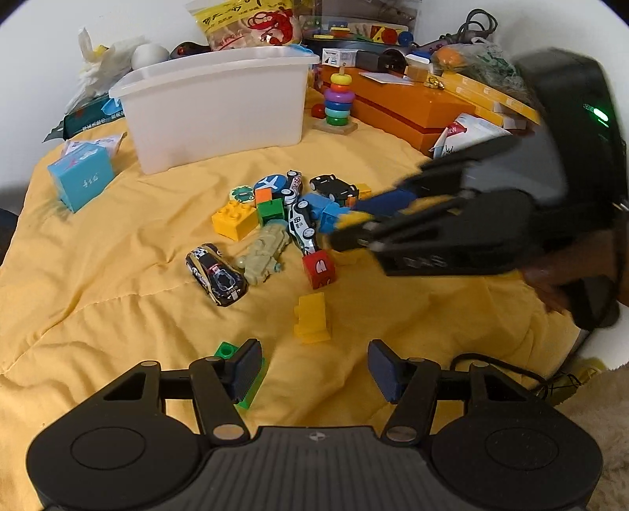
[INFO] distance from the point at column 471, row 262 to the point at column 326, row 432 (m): 0.095
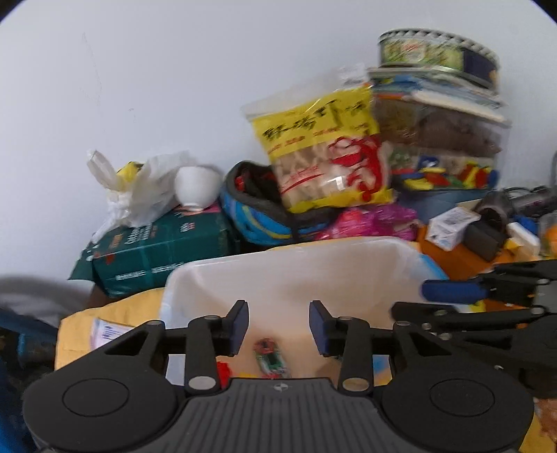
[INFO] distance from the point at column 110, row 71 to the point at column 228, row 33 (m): 0.262
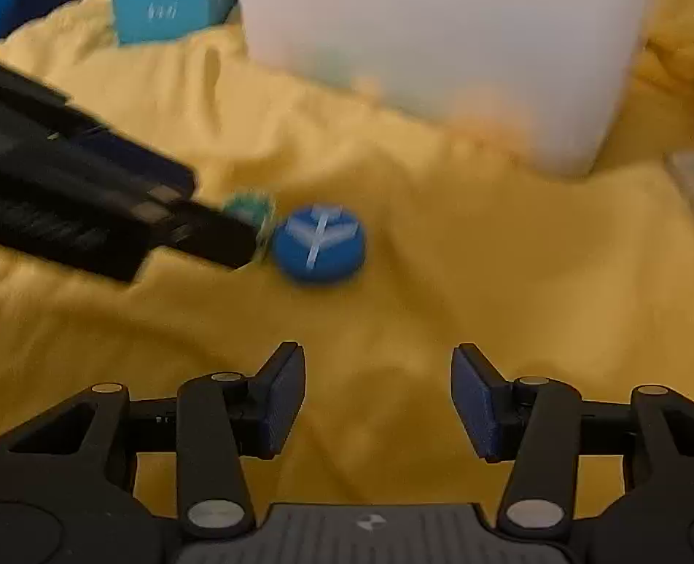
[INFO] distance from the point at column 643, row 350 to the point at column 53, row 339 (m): 0.234
